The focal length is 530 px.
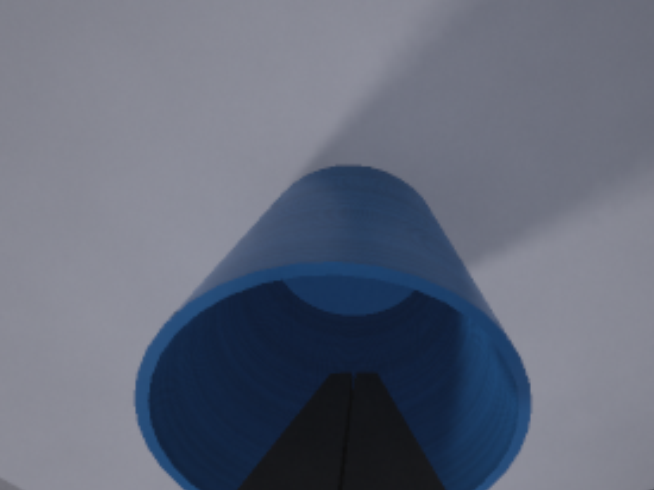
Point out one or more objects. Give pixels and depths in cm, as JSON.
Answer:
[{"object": "cup", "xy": [334, 329], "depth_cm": 20.3}]

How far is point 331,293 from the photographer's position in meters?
0.205

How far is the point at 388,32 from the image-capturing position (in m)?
0.160

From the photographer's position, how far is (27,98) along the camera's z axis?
0.182 metres

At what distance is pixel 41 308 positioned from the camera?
0.224 meters

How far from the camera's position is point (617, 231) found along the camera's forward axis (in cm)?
18.5

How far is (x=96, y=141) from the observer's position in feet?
0.613
